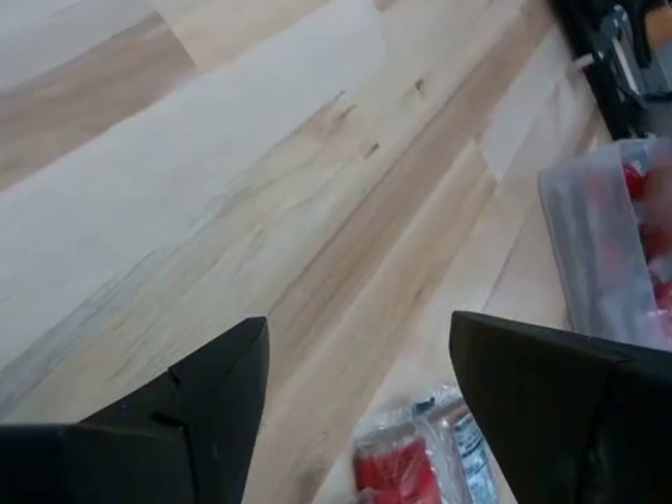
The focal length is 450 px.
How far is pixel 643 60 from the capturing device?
1.745ft

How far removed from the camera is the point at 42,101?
0.484ft

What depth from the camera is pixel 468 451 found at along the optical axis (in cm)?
26.1

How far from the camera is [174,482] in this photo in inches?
2.15

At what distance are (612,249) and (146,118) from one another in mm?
368

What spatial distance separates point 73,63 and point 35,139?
3.3 cm

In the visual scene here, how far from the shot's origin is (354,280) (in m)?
0.239

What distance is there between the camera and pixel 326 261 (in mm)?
227

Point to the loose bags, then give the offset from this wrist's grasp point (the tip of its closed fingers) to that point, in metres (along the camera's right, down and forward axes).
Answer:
(417,455), offset (0.036, 0.084, 0.121)

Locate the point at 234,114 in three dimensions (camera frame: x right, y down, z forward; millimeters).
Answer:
(-46, -62, 201)

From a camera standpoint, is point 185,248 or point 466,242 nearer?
point 185,248

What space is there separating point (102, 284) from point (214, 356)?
0.305ft

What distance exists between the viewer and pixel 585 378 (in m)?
0.065

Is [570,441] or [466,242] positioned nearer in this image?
[570,441]

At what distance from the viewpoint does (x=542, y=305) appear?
0.383 metres

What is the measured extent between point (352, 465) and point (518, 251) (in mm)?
229

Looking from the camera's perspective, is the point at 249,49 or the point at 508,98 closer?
the point at 249,49

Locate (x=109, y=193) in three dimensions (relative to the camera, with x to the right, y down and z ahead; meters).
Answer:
(-0.081, -0.021, 0.158)
